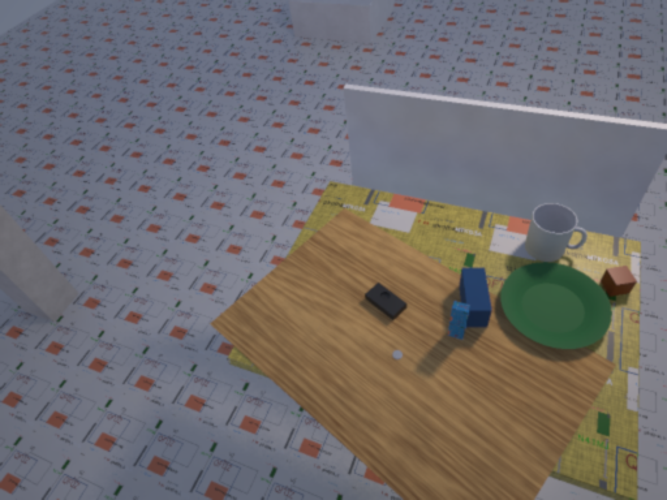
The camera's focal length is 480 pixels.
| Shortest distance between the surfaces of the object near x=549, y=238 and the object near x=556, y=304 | 2.0 centimeters |
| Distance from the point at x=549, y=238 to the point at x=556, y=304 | 13.7 centimeters |
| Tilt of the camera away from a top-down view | 41° |
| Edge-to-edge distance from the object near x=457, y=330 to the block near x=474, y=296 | 1.1 centimeters |
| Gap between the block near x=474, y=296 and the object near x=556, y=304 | 3.1 centimeters |
